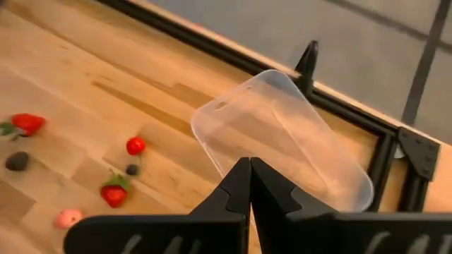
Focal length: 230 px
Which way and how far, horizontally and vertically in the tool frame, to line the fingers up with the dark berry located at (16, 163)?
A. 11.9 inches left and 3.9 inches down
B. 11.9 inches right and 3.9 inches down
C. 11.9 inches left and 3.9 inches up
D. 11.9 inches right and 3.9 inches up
A. 11.9 inches left and 3.9 inches down
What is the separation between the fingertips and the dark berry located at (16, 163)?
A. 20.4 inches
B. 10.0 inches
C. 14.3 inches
C. 14.3 inches
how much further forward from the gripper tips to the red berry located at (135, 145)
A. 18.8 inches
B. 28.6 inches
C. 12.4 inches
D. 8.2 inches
D. 8.2 inches
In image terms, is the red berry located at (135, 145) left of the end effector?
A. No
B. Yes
B. Yes
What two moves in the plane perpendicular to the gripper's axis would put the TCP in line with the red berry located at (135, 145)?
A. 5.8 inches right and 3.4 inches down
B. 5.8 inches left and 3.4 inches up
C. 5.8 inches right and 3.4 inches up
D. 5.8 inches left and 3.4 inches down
D. 5.8 inches left and 3.4 inches down
